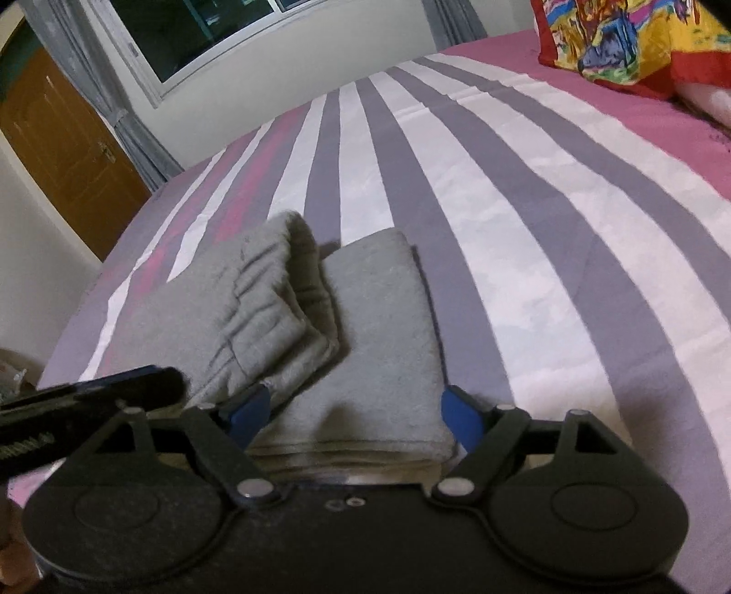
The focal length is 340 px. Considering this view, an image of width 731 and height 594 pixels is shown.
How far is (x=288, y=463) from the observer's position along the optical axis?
182mm

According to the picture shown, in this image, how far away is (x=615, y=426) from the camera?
12.4 cm

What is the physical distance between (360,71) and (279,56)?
44.8cm

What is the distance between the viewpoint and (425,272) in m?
0.25

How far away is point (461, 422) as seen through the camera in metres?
0.11

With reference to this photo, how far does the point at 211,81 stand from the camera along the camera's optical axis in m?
1.45

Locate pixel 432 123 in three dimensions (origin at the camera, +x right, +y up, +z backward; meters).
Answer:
(0.112, 0.267, -0.420)

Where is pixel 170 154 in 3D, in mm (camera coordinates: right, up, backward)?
(-1119, 956, -1682)

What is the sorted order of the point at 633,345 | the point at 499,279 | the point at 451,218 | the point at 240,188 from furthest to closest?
the point at 240,188 > the point at 451,218 > the point at 499,279 > the point at 633,345

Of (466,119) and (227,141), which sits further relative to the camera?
(227,141)

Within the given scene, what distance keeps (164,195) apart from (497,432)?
1.25 meters

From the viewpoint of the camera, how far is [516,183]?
0.27 metres

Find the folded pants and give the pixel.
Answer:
(320,329)

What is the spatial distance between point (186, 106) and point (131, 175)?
59.0 cm

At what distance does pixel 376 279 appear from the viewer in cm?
25.0

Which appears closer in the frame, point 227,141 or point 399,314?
point 399,314

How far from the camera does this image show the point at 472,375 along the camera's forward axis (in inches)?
7.18

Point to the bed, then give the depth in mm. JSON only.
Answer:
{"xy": [526, 183], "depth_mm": 262}

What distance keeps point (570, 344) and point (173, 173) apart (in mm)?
2104
